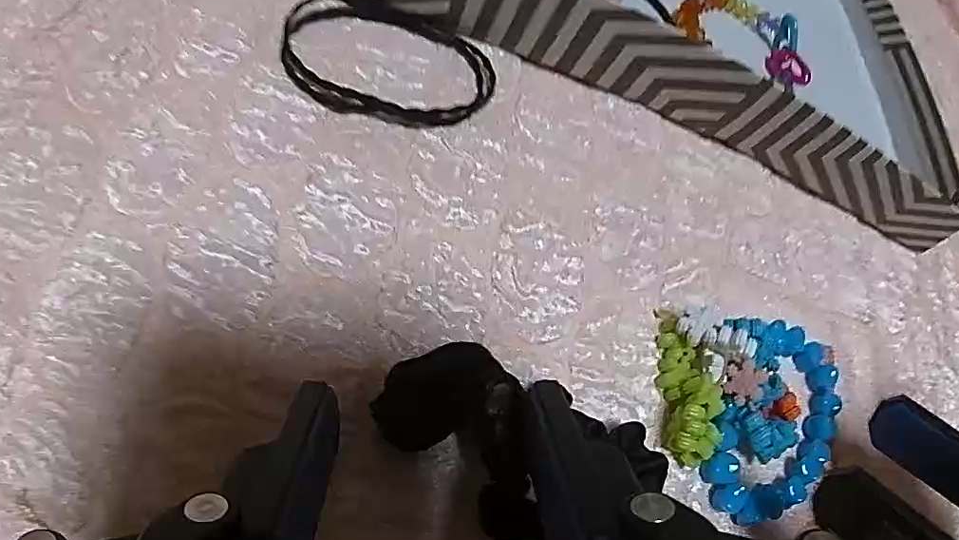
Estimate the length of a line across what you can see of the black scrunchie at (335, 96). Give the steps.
True size ≈ 6.8 cm
Edges: (281, 41), (493, 85)
Apparent size = sqrt((493 - 281)^2 + (85 - 41)^2) = 217 px
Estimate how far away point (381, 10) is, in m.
0.181
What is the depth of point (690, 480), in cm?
14.0
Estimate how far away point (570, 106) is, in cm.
18.5
